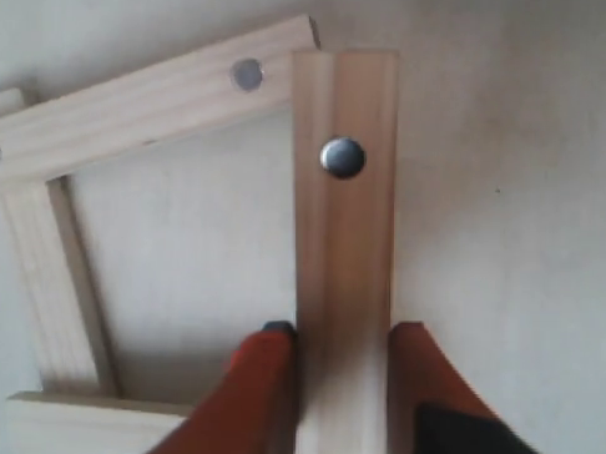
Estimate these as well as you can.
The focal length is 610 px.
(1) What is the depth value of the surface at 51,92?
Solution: It's roughly 17.8 cm from the lens.
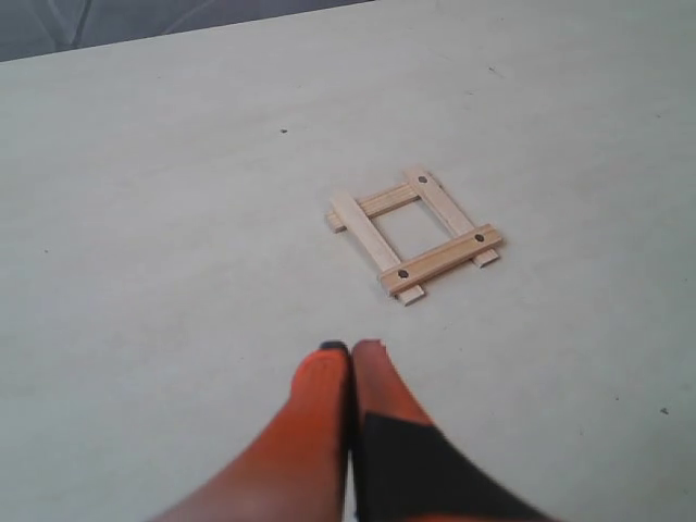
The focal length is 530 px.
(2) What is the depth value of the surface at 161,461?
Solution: It's roughly 31.0 cm from the lens.
